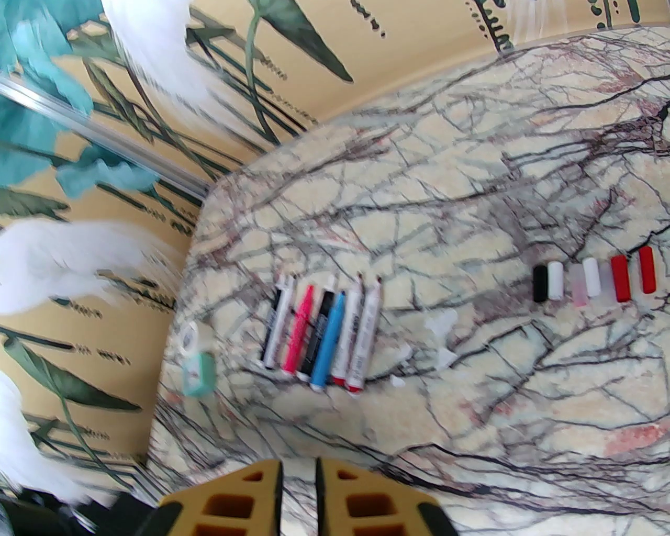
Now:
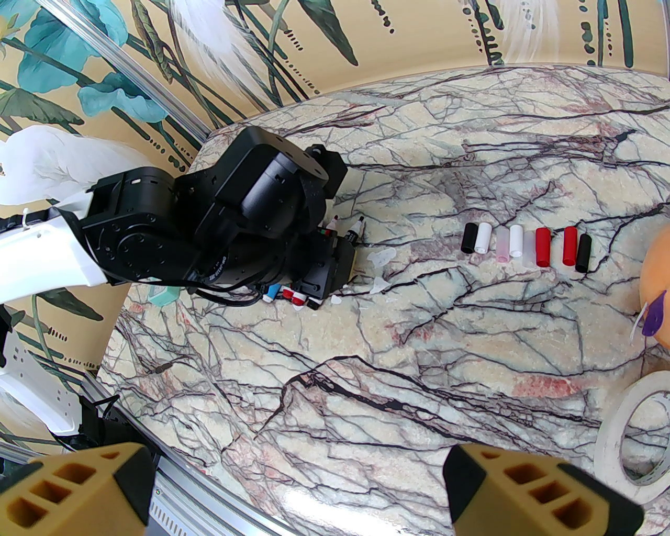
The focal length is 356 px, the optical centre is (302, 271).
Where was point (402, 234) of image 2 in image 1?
[460, 290]
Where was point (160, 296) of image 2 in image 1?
[196, 386]
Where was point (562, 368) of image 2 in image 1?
[651, 414]
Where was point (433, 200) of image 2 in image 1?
[487, 240]
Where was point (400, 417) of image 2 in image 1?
[489, 501]
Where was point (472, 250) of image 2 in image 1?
[545, 298]
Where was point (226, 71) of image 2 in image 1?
[208, 119]
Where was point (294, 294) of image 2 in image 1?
[347, 380]
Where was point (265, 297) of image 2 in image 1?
[313, 385]
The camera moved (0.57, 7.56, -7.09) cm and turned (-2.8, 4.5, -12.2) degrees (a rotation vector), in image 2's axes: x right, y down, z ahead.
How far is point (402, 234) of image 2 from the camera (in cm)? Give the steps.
Same point in image 1: (460, 290)
Lens distortion: too large to triangulate
Estimated depth ~ 40.5 cm
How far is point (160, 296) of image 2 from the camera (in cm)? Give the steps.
Same point in image 1: (196, 386)
Lens distortion: too large to triangulate
Estimated depth ~ 59.7 cm
